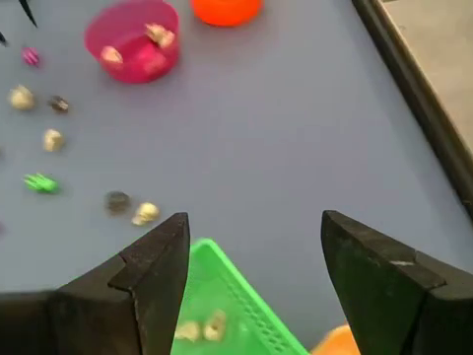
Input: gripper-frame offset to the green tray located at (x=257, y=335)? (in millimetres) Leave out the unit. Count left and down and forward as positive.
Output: [-16, 152, 97]
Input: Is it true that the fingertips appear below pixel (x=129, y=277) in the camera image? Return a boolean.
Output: false
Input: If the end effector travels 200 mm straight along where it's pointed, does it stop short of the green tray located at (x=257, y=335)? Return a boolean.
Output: false
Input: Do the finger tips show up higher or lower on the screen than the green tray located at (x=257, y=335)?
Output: higher
